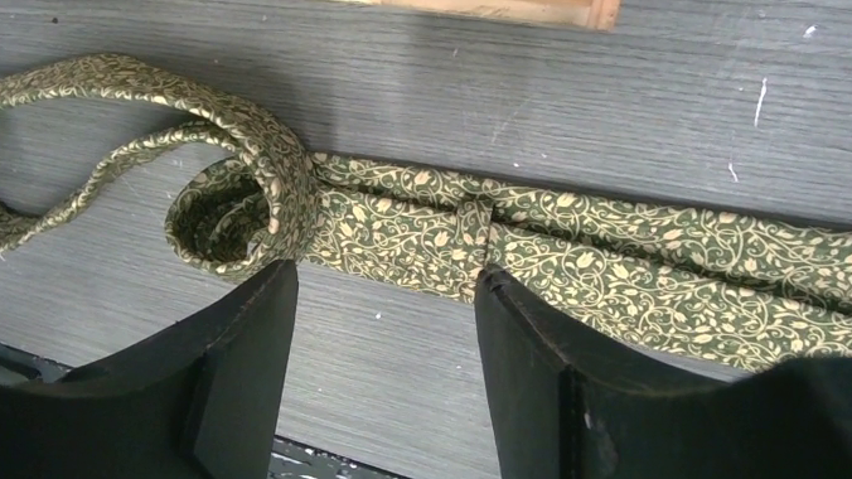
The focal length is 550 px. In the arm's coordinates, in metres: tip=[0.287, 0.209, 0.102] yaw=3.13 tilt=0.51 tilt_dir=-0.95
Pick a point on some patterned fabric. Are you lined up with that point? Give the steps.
Patterned fabric: at (746, 291)
Where the gripper would land: (452, 152)
Error right in the picture: about 0.118 m
Error up in the picture: about -0.041 m
Picture right, in the arm's axes = (cos(yaw), sin(yaw)) = (cos(3.13), sin(3.13)) = (-1.000, 0.012)
Picture up, in the arm's axes = (-sin(yaw), cos(yaw)) = (-0.012, -1.000)
Move = error right * picture right + error up * picture up = 0.118 * (-1.000, 0.012) + (-0.041) * (-0.012, -1.000) = (-0.118, 0.042) m
New position = tip + move = (0.287, 0.209) + (-0.118, 0.042) = (0.169, 0.251) m
Length of the move = sqrt((-0.118)^2 + 0.042^2) = 0.125 m
Lined up (within 0.02 m)? 0.125 >= 0.02, so no
